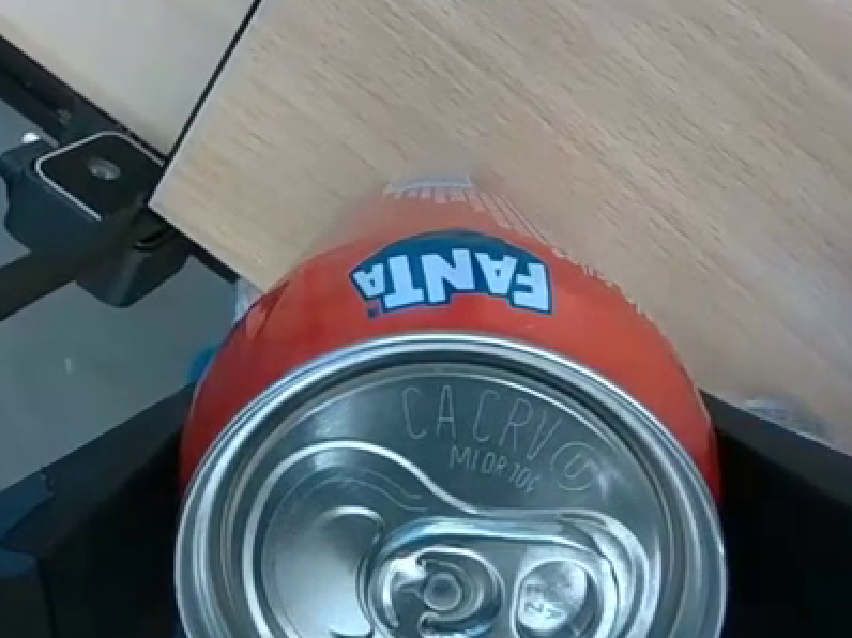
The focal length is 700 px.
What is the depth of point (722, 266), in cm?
17.4
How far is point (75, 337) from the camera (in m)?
1.261
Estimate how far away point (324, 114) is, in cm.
18.2
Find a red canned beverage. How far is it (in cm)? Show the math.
Pixel: (450, 476)
Opposite edges: (185, 433), (711, 433)
Apparent span = 711 − 185 = 526 px
True span ≈ 5.8 cm
Distance from the camera = focal length × true span ÷ apparent span = 700 × 5.8 ÷ 526 = 7.7 cm
